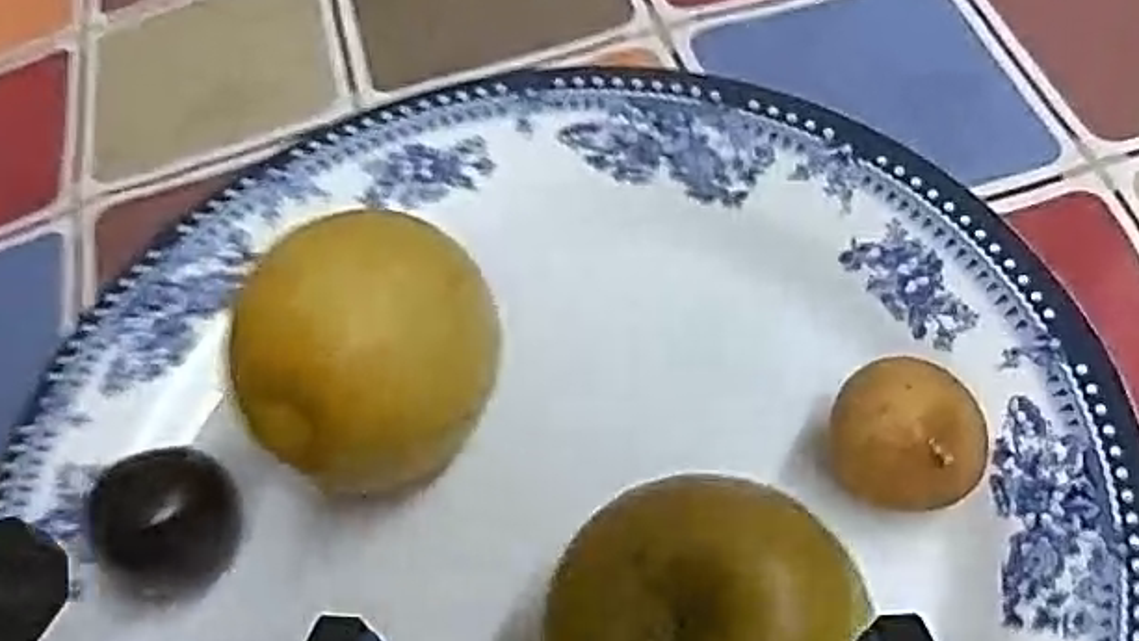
> After a horizontal flip of the image, would the small brown fruit at (903, 433) sit on the right side of the yellow pear?
no
> Consider two statements: the yellow pear is to the right of the green apple, and the yellow pear is to the left of the green apple. Which statement fails, the first claim or the second claim?
the first claim
> If the arm must stay on the far side of the dark plum from the small brown fruit at (903, 433), which side of the dark plum should it be on, right or left?
left
> If x increases rightward in the image, is the image x of the green apple minus the image x of the dark plum positive or negative?
positive
